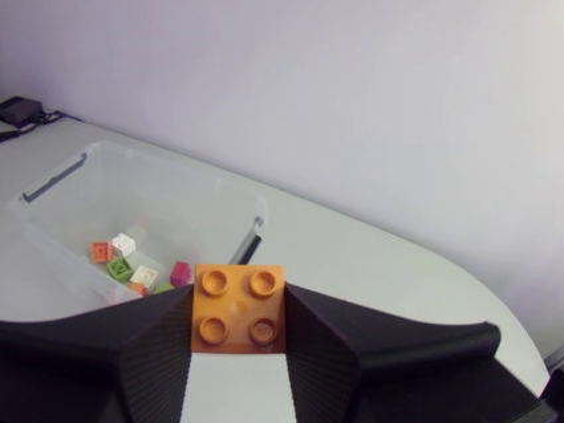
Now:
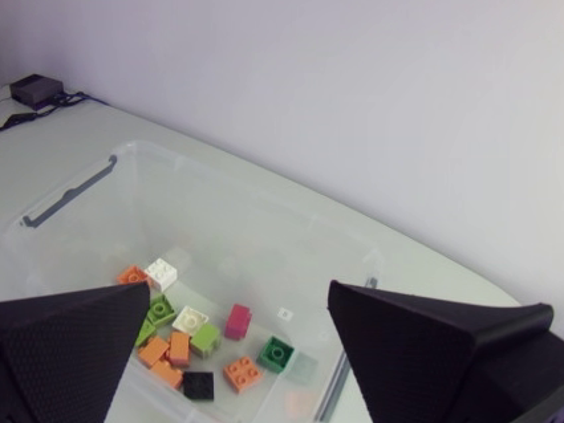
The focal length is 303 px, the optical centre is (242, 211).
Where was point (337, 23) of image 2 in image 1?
[258, 39]
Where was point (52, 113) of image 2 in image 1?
[33, 130]
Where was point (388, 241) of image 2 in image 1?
[318, 217]
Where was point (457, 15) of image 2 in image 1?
[356, 17]
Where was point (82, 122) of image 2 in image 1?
[61, 136]
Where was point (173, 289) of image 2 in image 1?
[133, 256]
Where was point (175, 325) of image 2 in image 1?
[133, 279]
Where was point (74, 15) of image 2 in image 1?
[50, 42]
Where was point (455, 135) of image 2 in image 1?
[366, 119]
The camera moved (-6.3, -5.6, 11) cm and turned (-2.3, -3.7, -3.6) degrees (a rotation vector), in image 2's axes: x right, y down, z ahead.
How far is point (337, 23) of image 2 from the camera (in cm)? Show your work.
In image 1: (258, 39)
Lens distortion: too large to triangulate
Depth by eye: about 38.7 cm
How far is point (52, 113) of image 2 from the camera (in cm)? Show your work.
In image 1: (33, 130)
Lens distortion: too large to triangulate
Depth by eye: about 71.5 cm
